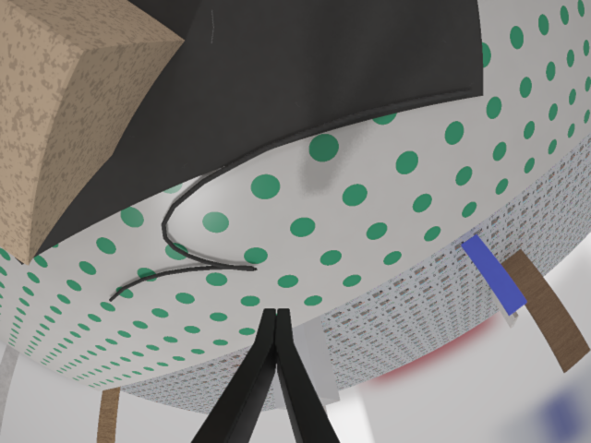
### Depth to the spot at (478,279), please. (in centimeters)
219.8

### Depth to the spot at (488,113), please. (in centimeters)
15.7

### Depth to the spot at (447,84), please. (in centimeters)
13.9

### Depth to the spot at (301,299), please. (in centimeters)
26.1

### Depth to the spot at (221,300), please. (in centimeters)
24.3

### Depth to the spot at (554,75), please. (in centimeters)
13.2

